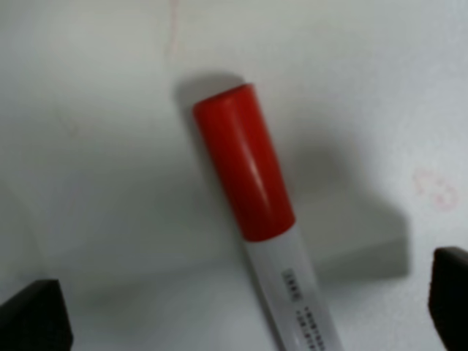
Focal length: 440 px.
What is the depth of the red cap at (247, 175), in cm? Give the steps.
Physical size ≈ 3.9 cm
Edge pixels: (221, 93), (268, 239)
Size in pixels = √((268 − 221)² + (239 − 93)²) = 153 px
Depth = focal length × physical size / size in pixels = 440 × 3.9 / 153 = 11.2 cm
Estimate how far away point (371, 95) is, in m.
0.119
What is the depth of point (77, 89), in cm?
11.5
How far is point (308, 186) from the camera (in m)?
0.125
